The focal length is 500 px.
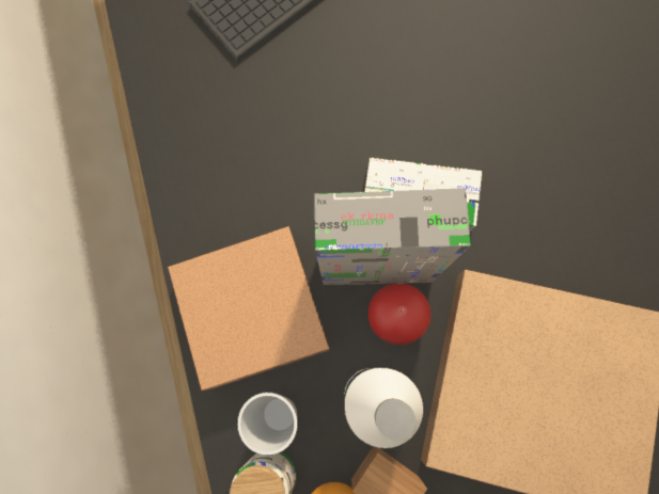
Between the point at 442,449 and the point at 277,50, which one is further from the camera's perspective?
the point at 277,50

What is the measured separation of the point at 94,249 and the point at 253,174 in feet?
1.79

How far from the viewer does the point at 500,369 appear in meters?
0.63

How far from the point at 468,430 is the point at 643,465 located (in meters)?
0.20

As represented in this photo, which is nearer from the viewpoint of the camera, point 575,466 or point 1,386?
point 575,466

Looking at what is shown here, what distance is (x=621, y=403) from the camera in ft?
2.04

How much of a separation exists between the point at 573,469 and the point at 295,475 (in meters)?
0.34

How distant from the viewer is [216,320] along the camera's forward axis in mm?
648

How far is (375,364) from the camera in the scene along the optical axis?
684mm

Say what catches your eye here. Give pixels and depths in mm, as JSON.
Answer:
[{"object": "jar", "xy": [262, 489], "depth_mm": 541}, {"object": "box", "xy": [549, 394], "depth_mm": 626}, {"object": "bottle", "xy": [388, 412], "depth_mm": 383}, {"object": "cup", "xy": [267, 423], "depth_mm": 665}]

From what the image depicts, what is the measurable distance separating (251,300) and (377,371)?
22.4 cm

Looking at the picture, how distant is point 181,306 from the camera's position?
654 millimetres

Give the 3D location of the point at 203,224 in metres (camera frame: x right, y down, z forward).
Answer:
(-0.186, -0.033, 0.737)

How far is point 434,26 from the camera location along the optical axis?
80.1 centimetres

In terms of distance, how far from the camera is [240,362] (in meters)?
0.64

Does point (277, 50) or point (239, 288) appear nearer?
point (239, 288)

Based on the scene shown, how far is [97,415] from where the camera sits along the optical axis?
894mm

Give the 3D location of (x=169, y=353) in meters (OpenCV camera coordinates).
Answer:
(-0.448, 0.298, 1.372)
